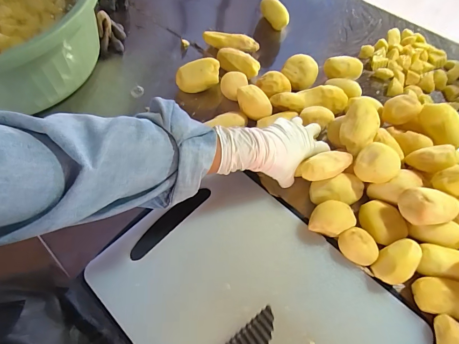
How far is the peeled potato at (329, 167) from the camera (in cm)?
44.5
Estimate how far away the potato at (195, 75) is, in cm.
60.3
